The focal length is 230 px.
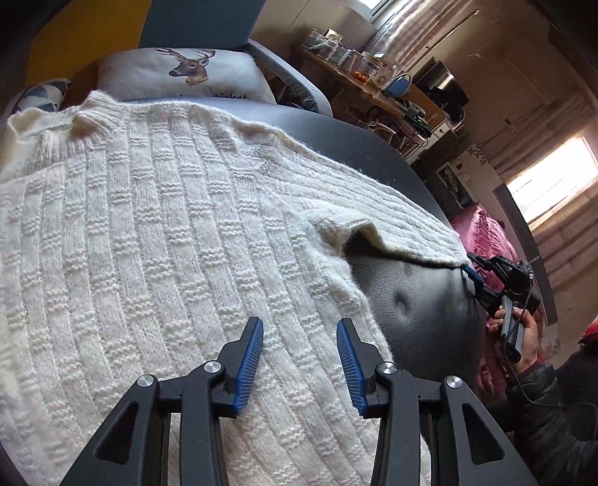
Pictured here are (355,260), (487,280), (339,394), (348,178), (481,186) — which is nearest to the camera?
(339,394)

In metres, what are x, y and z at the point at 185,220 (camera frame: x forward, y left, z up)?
(0.136, 0.074, 0.028)

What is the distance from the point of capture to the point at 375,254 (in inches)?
9.21

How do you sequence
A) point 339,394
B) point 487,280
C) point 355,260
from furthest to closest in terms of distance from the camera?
point 487,280
point 355,260
point 339,394

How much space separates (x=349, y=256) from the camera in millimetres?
209

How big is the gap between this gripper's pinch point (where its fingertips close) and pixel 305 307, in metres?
0.023

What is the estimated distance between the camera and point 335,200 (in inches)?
9.01

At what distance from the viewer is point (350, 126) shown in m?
0.413

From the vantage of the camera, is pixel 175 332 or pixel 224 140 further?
pixel 224 140

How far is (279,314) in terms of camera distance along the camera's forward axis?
0.466 feet

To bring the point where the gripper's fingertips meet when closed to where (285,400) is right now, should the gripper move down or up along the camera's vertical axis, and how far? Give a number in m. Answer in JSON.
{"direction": "down", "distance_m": 0.047}

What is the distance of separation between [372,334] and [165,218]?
17.3 cm

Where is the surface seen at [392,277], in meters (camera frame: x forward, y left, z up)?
(0.231, -0.101, -0.017)

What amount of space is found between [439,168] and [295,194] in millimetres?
2563

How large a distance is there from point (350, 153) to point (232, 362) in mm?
347

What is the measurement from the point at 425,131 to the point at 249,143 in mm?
1706

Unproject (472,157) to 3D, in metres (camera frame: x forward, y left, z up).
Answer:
(1.806, -1.927, 1.154)

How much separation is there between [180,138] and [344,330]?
0.648 ft

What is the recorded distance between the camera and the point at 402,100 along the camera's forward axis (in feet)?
4.026

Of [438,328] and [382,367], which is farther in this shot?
[438,328]

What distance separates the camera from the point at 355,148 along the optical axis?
356mm

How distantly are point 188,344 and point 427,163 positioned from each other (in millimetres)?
2660

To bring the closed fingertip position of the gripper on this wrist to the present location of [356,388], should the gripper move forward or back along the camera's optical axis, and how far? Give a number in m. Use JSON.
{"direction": "back", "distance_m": 0.051}

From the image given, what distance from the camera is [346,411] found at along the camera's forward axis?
0.127 m

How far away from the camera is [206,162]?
166mm

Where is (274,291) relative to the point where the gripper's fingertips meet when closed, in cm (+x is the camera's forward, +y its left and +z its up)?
(1.8, 1.5, 1.6)

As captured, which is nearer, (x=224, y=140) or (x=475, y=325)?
(x=224, y=140)
